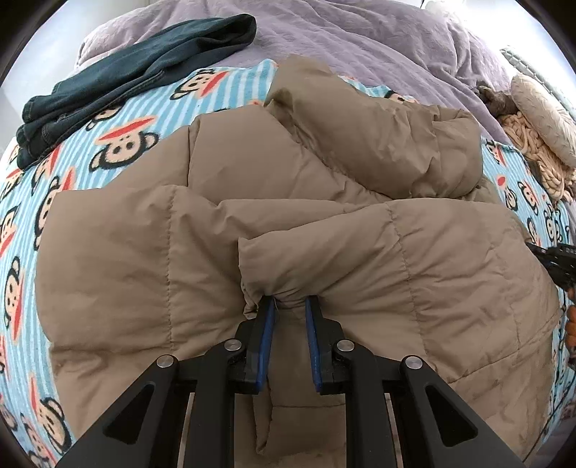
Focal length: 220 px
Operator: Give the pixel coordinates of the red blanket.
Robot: no red blanket visible
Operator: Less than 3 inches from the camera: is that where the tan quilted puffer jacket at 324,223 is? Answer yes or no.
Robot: no
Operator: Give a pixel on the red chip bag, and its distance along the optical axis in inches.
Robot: not found
